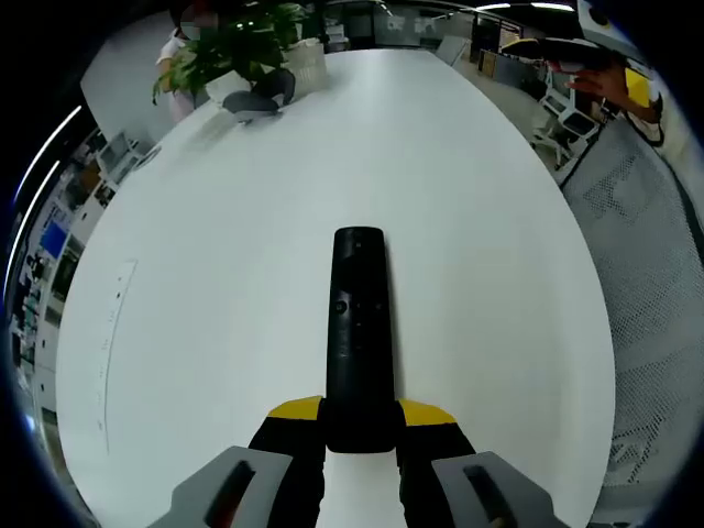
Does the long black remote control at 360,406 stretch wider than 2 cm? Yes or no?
Yes.
